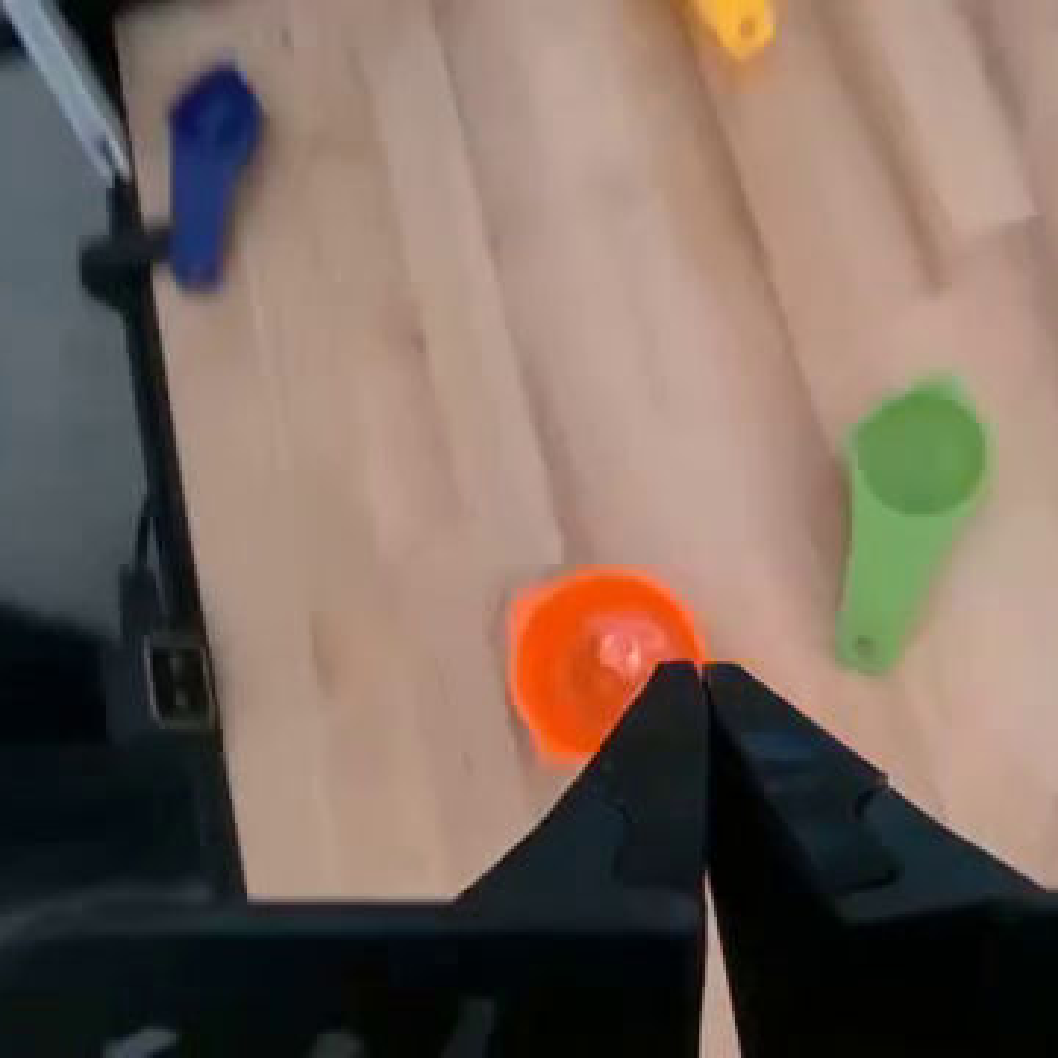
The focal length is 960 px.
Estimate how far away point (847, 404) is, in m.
0.47
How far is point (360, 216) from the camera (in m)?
0.54
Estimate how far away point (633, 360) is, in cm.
49.5
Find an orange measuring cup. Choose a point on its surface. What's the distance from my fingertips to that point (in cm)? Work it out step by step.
Where the fingertips would meet: pixel (709, 698), depth ≈ 10.9 cm
Orange measuring cup: pixel (601, 621), depth ≈ 43.7 cm
Forward = object depth - fingertip depth = 43.7 - 10.9 = 32.8 cm
Right of the fingertips ≈ -1.7 cm
Down from the fingertips ≈ 2.1 cm
Distance = √(forward² + right² + down²) = √(32.8² + (-1.7)² + 2.1²) = 32.9 cm
